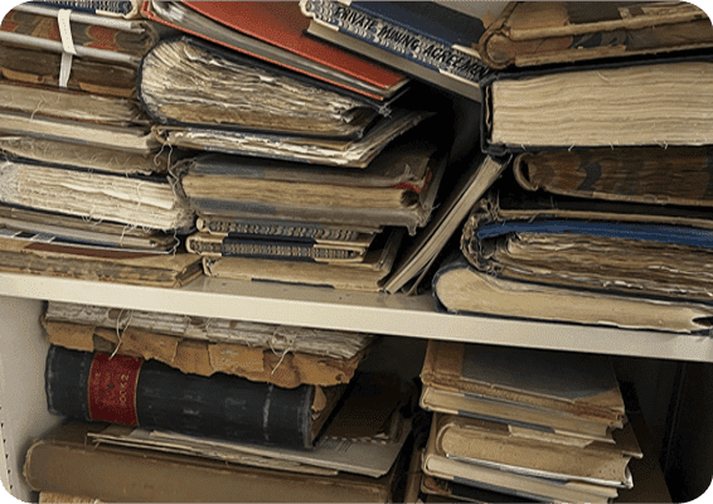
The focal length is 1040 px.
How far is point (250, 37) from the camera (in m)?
1.163
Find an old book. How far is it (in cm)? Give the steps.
Pixel: (218, 329)
Edge pixels: (47, 309), (367, 347)
Apparent span = √((367 − 47)² + (347 − 309)²) = 322 px
True span ≈ 40.1 cm
Depth = focal length × true span ÷ apparent span = 1040 × 40.1 ÷ 322 = 129.5 cm
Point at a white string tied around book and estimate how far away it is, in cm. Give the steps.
Pixel: (66, 45)
Edge pixels: (64, 9), (66, 86)
Apparent span = √((66 − 64)² + (86 − 9)²) = 77 px
True span ≈ 9.1 cm
Depth = focal length × true span ÷ apparent span = 1040 × 9.1 ÷ 77 = 122.9 cm
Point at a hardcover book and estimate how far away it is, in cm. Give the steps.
Pixel: (208, 355)
Edge pixels: (44, 328), (352, 376)
Apparent span = √((352 − 44)² + (376 − 328)²) = 312 px
True span ≈ 38.7 cm
Depth = focal length × true span ÷ apparent span = 1040 × 38.7 ÷ 312 = 129.0 cm
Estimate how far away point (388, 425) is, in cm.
138.3
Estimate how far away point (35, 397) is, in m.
1.363
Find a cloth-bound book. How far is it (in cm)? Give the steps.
Pixel: (184, 398)
Edge pixels: (45, 378), (325, 421)
Apparent span = √((325 − 45)² + (421 − 378)²) = 283 px
True span ≈ 35.6 cm
Depth = focal length × true span ÷ apparent span = 1040 × 35.6 ÷ 283 = 130.8 cm
